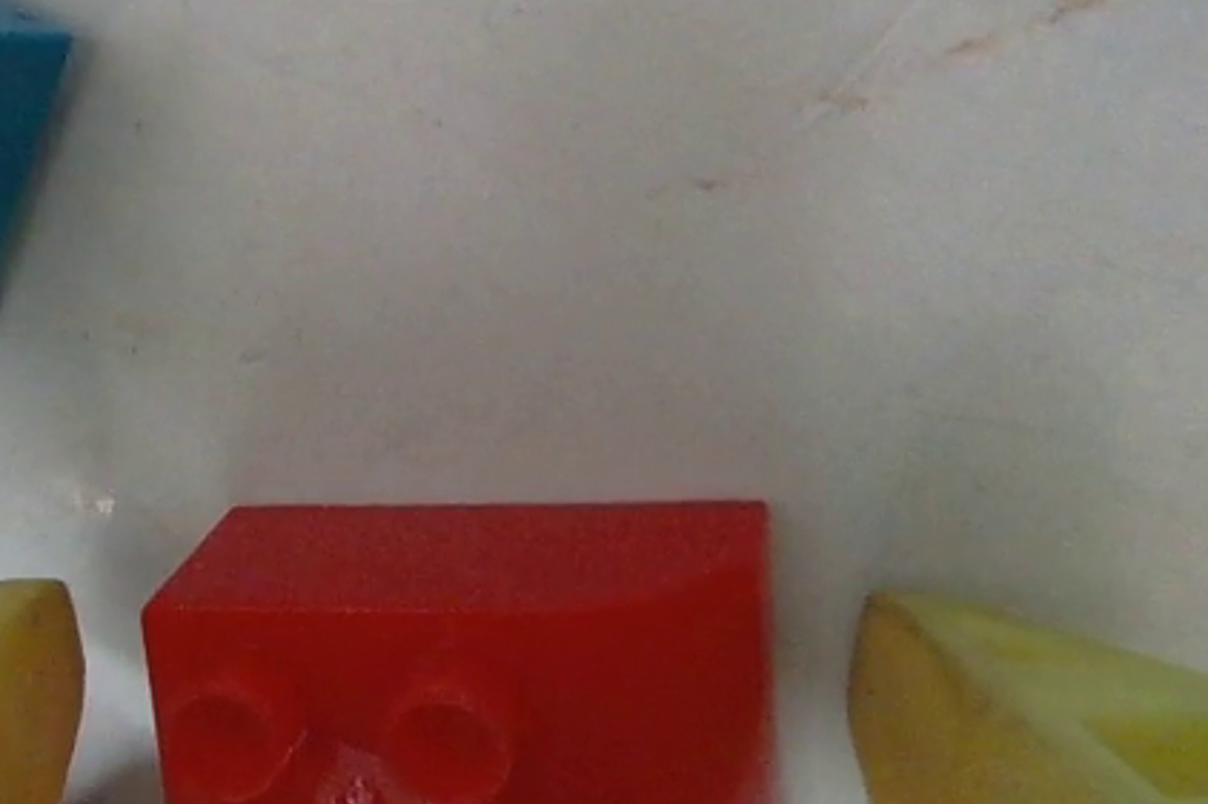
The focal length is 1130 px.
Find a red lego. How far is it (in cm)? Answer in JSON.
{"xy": [468, 699], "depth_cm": 7.9}
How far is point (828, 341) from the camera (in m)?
0.090
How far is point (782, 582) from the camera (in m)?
0.094
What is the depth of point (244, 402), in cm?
10.0
